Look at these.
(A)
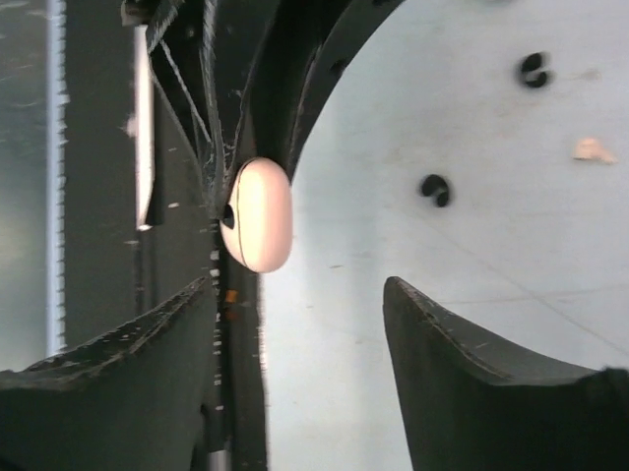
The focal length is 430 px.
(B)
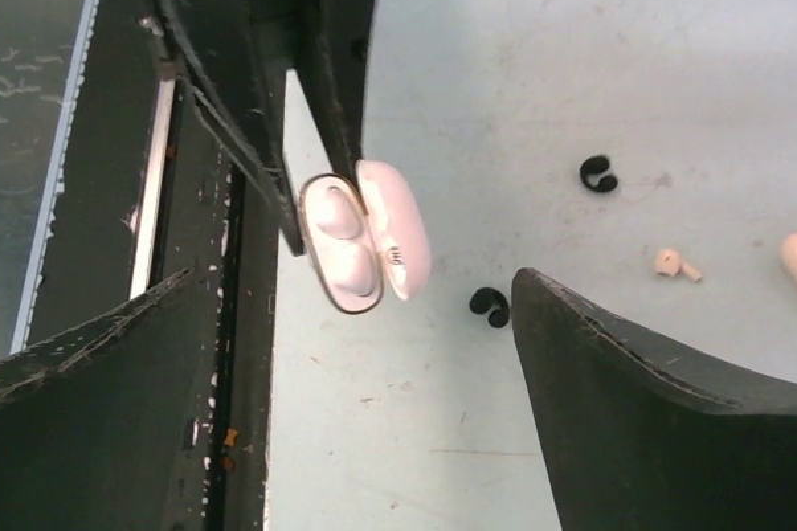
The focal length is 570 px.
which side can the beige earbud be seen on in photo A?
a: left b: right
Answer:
b
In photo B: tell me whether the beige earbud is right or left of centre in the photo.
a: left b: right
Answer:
b
